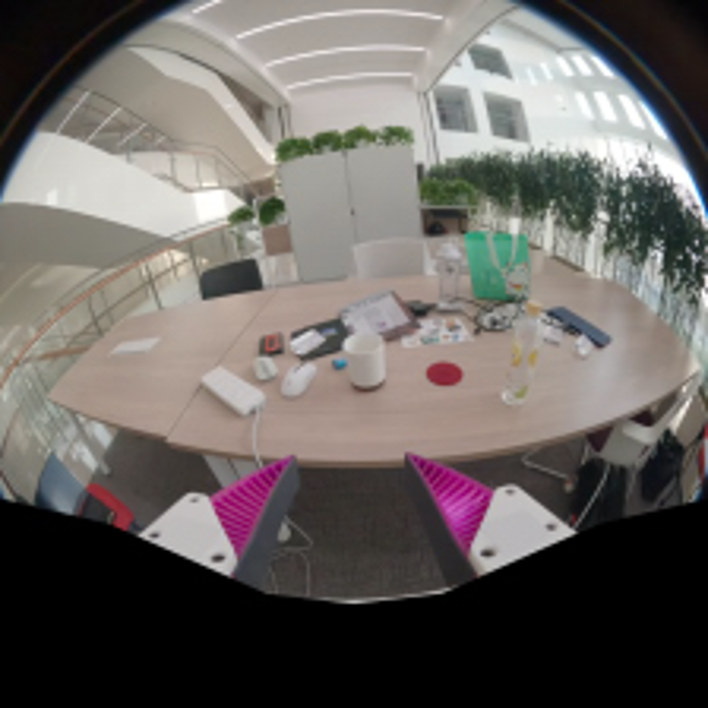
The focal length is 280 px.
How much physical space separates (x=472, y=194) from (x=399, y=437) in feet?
11.201

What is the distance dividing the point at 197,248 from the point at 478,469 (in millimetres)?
5016

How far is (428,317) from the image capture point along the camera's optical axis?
2.929 feet

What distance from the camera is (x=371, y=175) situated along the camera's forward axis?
8.837 ft

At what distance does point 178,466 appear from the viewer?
1.356m

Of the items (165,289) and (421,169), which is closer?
(165,289)

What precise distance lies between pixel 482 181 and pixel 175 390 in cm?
539.8

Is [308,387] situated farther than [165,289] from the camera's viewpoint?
No

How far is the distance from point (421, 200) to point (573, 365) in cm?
296.4

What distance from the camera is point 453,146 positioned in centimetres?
531.7

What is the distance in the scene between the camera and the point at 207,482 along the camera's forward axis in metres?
1.263

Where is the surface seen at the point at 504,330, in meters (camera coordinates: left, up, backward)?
(-0.462, 0.068, -0.762)

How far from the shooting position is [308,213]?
2949 mm

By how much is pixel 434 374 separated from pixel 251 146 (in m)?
6.990

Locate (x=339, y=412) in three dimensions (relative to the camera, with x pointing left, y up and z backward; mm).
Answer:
(30, -127, -576)

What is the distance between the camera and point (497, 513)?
0.079 meters

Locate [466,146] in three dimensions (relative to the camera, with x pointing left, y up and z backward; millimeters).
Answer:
(-2902, 5315, -5180)

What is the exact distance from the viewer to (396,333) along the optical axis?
80.4 centimetres

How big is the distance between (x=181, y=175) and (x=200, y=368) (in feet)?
16.262

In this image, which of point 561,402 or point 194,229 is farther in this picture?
point 194,229

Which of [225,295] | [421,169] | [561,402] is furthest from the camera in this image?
[421,169]

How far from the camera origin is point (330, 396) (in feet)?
2.048

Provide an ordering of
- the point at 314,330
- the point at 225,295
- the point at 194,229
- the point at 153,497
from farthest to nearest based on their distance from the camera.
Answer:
the point at 194,229
the point at 225,295
the point at 153,497
the point at 314,330
